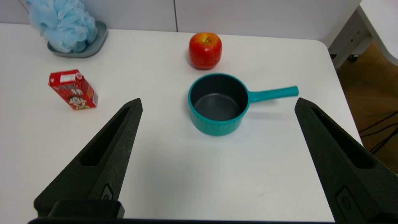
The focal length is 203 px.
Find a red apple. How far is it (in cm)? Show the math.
Pixel: (205, 50)
Edges: (205, 32), (205, 69)
Size in pixels = 69 - 32 = 37 px
Actual size ~ 8.3 cm
Depth = focal length * actual size / size in pixels = 203 * 8.3 / 37 = 45.5 cm
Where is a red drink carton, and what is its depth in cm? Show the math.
Pixel: (73, 90)
Edges: (64, 99), (85, 78)
Size in pixels = sqrt((85 - 64)**2 + (99 - 78)**2) = 30 px
Actual size ~ 5.9 cm
Depth = focal length * actual size / size in pixels = 203 * 5.9 / 30 = 39.9 cm
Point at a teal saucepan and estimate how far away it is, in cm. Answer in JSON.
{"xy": [219, 104], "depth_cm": 43.5}
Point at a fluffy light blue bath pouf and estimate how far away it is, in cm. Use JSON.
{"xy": [63, 26], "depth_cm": 43.6}
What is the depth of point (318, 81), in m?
0.478
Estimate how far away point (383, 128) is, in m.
1.292
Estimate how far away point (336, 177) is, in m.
0.079
